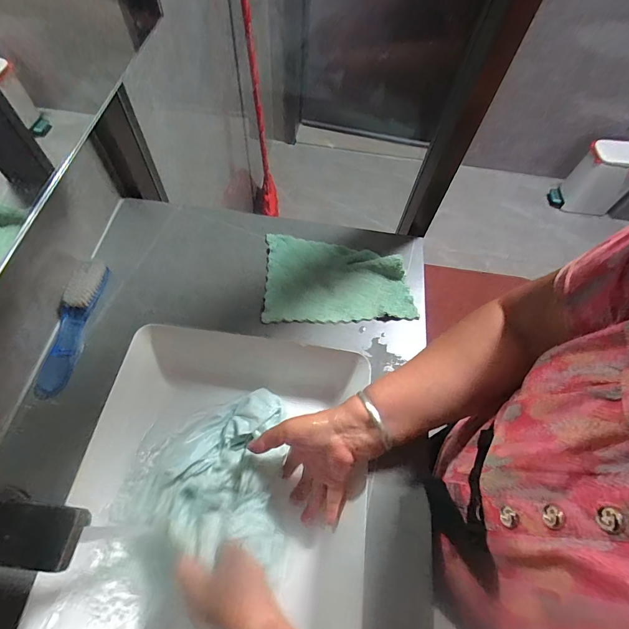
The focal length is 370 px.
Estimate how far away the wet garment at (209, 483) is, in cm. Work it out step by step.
Edge pixels: (271, 392), (271, 578)
Actual size across the view: about 25.6 cm
Apparent size = 578 - 392 = 186 px
Depth = focal length * actual size / apparent size = 370 * 25.6 / 186 = 50.9 cm
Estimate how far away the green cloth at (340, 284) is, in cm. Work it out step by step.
Edge pixels: (261, 313), (419, 313)
Actual size across the view: about 24.0 cm
Apparent size = 419 - 261 = 158 px
Depth = focal length * actual size / apparent size = 370 * 24.0 / 158 = 56.2 cm
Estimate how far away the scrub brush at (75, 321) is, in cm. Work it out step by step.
Edge pixels: (95, 260), (44, 399)
Actual size across the view: about 19.9 cm
Apparent size = sqrt((95 - 44)^2 + (399 - 260)^2) = 148 px
Depth = focal length * actual size / apparent size = 370 * 19.9 / 148 = 49.7 cm
